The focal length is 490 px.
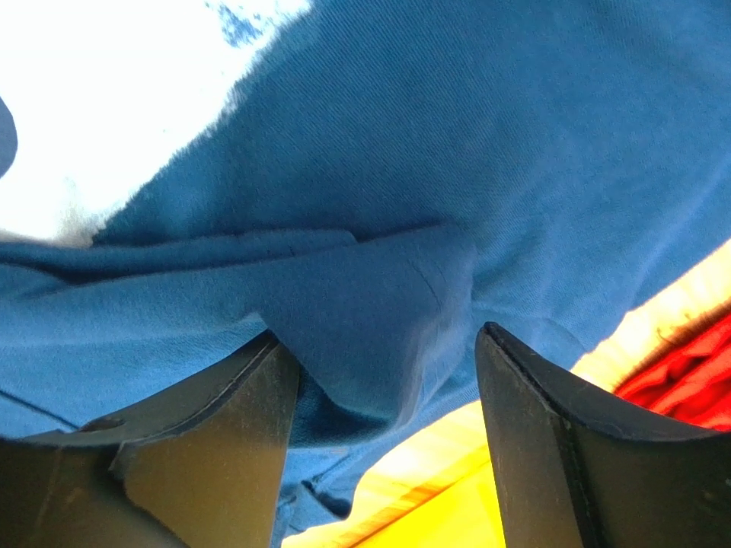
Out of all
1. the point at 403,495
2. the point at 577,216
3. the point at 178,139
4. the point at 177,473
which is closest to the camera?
the point at 177,473

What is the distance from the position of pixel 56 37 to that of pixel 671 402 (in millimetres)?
303

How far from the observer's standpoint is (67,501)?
50 millimetres

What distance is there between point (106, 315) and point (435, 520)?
242 millimetres

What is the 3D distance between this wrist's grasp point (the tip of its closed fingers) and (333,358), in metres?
0.03

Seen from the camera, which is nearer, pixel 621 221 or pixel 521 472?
pixel 521 472

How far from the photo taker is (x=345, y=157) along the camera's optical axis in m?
0.13

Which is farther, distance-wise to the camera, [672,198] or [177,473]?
[672,198]

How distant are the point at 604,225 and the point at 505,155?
0.05 metres

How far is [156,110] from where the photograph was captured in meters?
0.11

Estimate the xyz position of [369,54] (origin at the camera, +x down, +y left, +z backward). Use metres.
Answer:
(-0.051, -0.001, -0.113)

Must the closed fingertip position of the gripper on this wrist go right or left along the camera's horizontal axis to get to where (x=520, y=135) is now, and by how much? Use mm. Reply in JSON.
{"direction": "right", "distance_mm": 37}

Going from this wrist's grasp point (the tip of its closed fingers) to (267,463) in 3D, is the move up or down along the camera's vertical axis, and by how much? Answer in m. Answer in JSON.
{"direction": "down", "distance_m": 0.026}

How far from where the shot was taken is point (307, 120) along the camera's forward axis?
0.395 feet

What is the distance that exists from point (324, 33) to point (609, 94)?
0.272ft

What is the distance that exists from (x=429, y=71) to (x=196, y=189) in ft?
0.21

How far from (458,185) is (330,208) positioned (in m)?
0.04

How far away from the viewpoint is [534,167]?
0.14 metres

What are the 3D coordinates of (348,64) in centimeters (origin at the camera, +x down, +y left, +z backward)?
(-4.9, 0.4, -11.4)

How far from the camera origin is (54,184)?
118 mm

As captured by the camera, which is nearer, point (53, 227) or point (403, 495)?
point (53, 227)

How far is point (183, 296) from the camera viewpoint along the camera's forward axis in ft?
0.42

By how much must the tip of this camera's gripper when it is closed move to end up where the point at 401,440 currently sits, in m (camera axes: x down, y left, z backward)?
(0.065, -0.011, -0.091)

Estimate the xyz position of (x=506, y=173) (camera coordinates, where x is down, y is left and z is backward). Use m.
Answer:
(-0.030, -0.041, -0.142)

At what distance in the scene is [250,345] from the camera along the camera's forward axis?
0.12 m

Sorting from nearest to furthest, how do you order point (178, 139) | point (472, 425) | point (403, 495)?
point (178, 139), point (472, 425), point (403, 495)

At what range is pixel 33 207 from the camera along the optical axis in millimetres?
120
